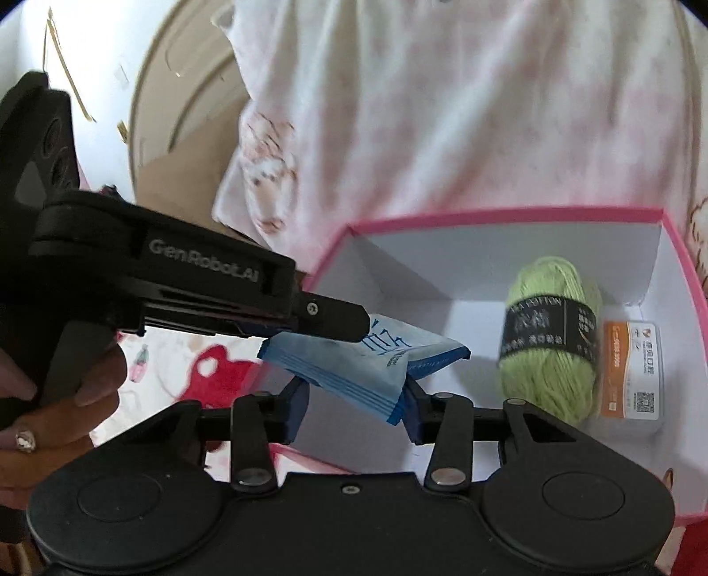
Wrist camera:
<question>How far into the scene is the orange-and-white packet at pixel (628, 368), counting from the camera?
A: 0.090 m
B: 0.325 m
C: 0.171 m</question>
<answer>C</answer>
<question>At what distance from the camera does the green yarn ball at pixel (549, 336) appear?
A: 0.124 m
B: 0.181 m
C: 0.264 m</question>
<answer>B</answer>
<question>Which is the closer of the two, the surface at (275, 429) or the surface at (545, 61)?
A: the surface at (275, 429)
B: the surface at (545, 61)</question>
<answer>A</answer>
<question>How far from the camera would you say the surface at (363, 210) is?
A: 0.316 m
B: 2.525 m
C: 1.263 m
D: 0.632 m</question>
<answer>A</answer>
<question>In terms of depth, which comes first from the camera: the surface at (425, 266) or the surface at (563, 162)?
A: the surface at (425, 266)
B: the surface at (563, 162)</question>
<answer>B</answer>
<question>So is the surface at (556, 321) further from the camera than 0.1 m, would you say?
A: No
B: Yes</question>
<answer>B</answer>
